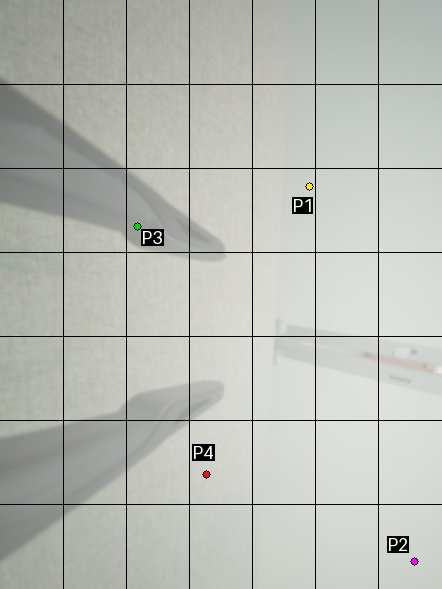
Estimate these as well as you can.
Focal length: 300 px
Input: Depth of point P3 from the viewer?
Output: Estimated at 3.0 inches.
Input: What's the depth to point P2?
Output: 20.6 inches, roughly.
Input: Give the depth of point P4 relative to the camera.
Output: Approximately 10.4 inches.
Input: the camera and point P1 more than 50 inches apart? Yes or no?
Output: No
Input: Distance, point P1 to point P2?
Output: Just about 30.9 inches.
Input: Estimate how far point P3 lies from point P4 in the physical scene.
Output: Somewhere around 10.4 inches.
